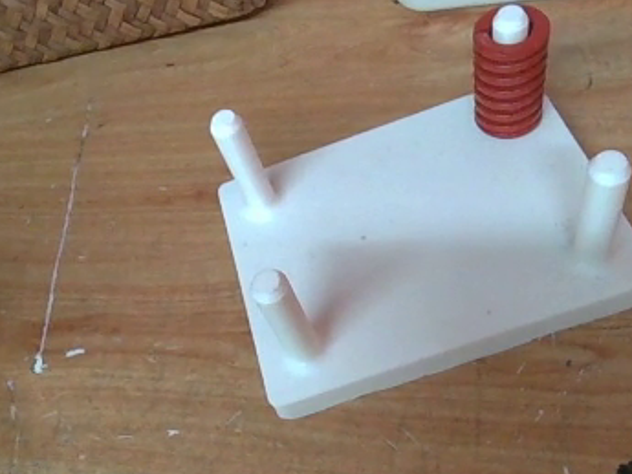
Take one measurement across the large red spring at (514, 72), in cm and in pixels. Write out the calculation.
True size ≈ 2.8 cm
Edges: (475, 72), (544, 72)
Size in pixels = 544 − 475 = 69 px
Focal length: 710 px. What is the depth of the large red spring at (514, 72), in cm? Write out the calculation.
Depth = focal length × true size / size in pixels = 710 × 2.8 / 69 = 28.8 cm
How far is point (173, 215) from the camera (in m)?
0.367
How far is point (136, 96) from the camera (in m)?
0.421
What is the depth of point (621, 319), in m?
0.279
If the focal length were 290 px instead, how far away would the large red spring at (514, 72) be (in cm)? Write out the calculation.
Depth = focal length × true size / size in pixels = 290 × 2.8 / 69 = 11.8 cm
